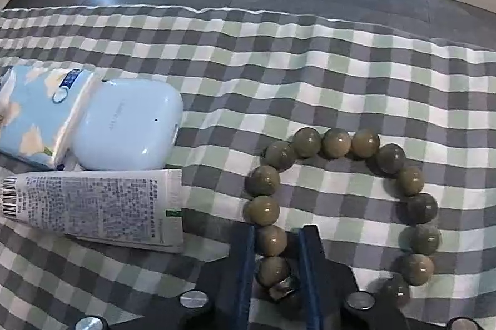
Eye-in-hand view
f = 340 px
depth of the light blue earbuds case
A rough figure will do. That's 0.14 m.
